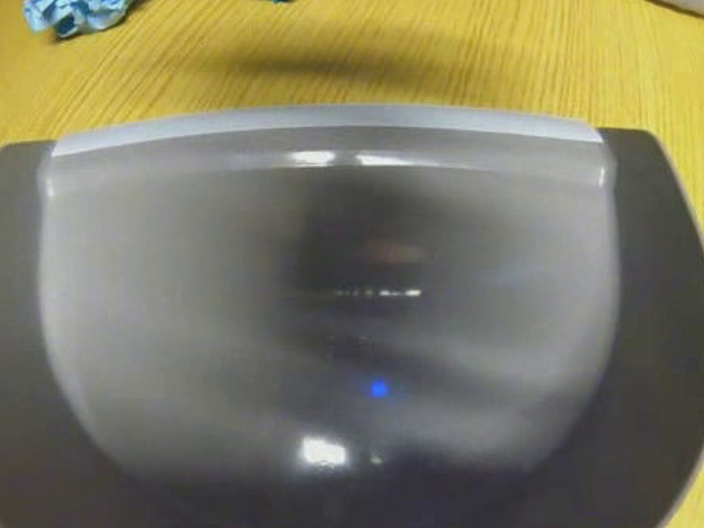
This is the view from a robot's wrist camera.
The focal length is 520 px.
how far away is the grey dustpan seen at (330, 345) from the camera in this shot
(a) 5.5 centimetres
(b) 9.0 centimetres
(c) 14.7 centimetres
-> (c)
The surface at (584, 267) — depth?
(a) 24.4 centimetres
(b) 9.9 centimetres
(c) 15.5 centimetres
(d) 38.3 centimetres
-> (c)
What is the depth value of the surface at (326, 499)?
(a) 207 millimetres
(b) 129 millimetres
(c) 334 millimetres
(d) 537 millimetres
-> (b)
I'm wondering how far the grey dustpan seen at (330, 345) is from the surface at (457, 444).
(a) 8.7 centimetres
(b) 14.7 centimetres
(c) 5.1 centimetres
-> (c)
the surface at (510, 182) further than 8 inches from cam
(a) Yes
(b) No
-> (b)
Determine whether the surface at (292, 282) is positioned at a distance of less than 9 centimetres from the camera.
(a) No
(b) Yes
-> (a)
